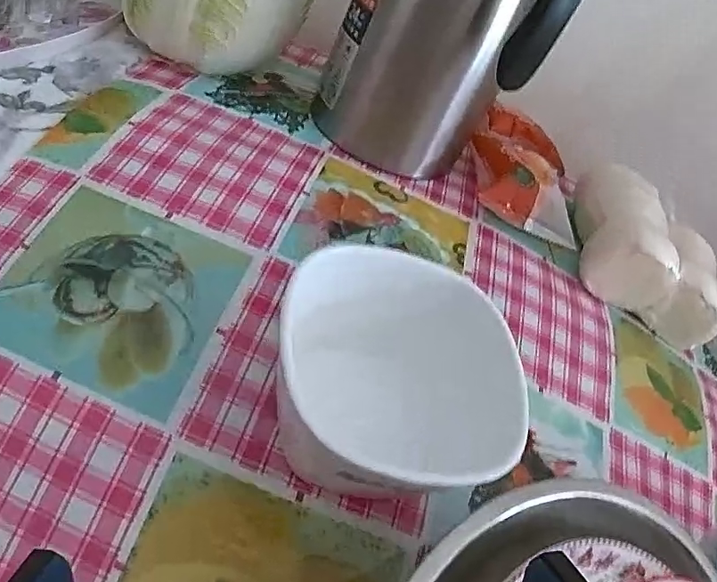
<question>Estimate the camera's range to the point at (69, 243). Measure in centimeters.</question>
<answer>Approx. 26.3 cm.</answer>
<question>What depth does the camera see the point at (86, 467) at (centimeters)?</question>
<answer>Approx. 19.7 cm.</answer>
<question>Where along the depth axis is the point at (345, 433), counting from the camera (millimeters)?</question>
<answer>Approx. 253 mm.</answer>
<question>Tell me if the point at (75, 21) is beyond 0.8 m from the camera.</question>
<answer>Nope.</answer>
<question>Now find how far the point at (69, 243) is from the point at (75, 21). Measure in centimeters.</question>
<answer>Approx. 25.7 cm.</answer>
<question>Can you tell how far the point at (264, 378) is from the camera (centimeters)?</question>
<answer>Approx. 25.8 cm.</answer>
